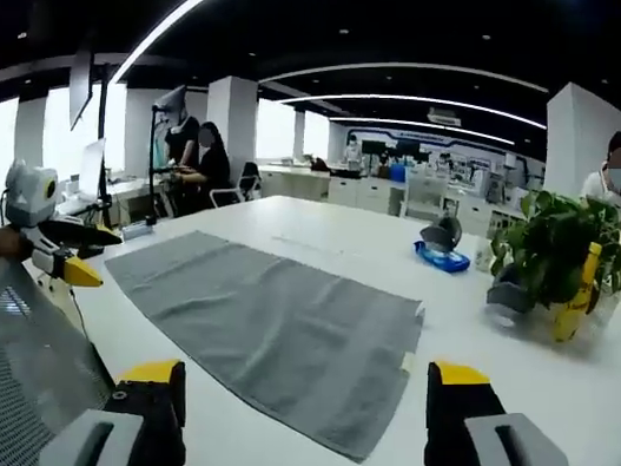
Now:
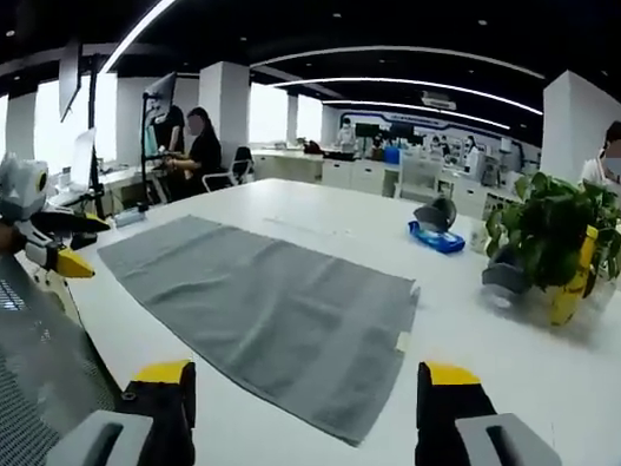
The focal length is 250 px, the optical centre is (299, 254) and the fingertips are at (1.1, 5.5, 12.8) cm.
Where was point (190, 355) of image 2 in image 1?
[196, 369]
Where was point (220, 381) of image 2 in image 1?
[227, 398]
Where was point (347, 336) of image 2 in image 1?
[352, 356]
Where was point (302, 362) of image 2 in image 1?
[308, 381]
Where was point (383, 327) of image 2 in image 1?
[388, 347]
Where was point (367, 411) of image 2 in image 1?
[371, 430]
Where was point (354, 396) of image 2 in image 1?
[358, 415]
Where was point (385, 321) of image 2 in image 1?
[391, 341]
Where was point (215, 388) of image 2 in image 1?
[221, 404]
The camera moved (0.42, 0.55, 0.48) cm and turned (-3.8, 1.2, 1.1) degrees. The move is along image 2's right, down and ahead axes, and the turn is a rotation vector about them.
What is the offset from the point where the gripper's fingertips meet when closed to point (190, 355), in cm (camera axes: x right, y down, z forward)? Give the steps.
Same point in image 1: (196, 369)
Lens distortion: too large to triangulate
Depth by eye ≈ 27.2 cm
Right of the camera ≈ -13.6 cm
Down from the camera ≈ 12.7 cm
Offset = (right, down, depth) − fingertips = (-13.6, 12.7, 27.2) − (1.1, 5.5, 12.8) = (-14.7, 7.2, 14.4) cm
Is that point where the fingertips would close? no
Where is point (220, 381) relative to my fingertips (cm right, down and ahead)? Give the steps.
Same point in image 1: (227, 398)
Lens distortion: too large to triangulate
Depth by eye ≈ 24.4 cm
Right of the camera ≈ -8.8 cm
Down from the camera ≈ 14.3 cm
Offset = (right, down, depth) − fingertips = (-8.8, 14.3, 24.4) − (1.1, 5.5, 12.8) = (-9.9, 8.8, 11.6) cm
Is that point where the fingertips would close? no
